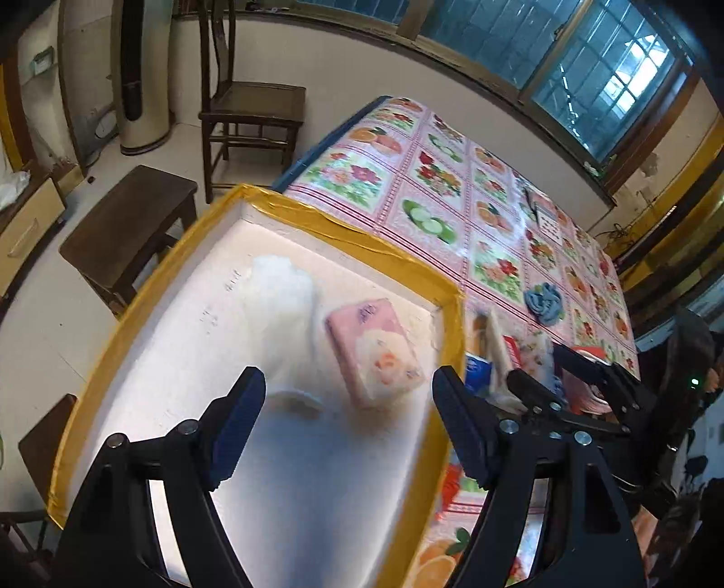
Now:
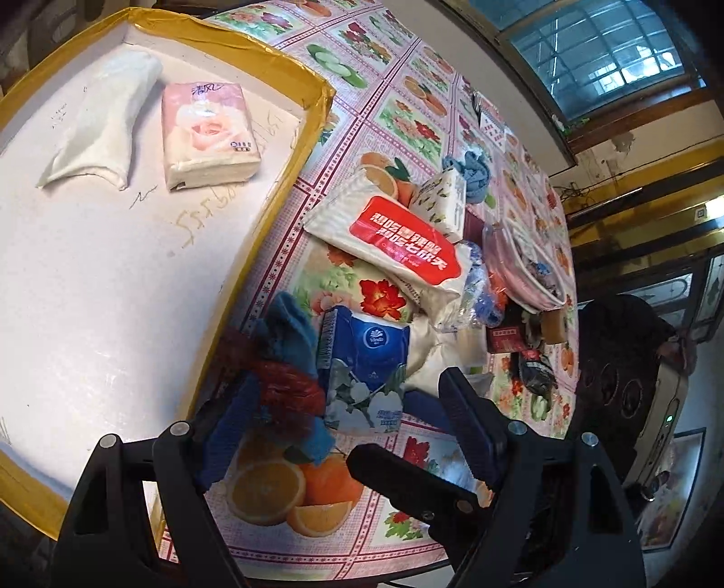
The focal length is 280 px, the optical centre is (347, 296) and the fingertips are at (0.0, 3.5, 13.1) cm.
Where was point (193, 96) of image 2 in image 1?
[360, 324]
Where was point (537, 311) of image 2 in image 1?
[602, 413]
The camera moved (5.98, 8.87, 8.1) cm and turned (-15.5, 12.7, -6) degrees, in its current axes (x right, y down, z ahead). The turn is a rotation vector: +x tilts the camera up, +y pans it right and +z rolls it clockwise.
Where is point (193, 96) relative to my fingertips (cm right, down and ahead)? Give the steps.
In image 1: (360, 324)
Lens distortion: too large to triangulate
Depth by eye ~ 12.0 cm
Right of the camera ~ -9.6 cm
Down from the camera ~ -12.5 cm
Offset = (right, down, depth) - fingertips = (-9.6, -12.5, 12.0) - (0.0, 3.5, 13.1) = (-9.6, -16.0, -1.1) cm
Would the fingertips close on that exact spot? no
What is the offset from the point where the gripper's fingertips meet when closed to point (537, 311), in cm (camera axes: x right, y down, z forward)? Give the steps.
In image 1: (602, 413)
Lens distortion: too large to triangulate
Depth by eye ~ 22.7 cm
Right of the camera ~ 18.5 cm
Down from the camera ~ 1.5 cm
Offset = (right, down, depth) - fingertips = (18.5, 1.5, 22.7) - (0.0, 3.5, 13.1) = (18.5, -2.0, 9.6) cm
Would the fingertips close on that exact spot? no
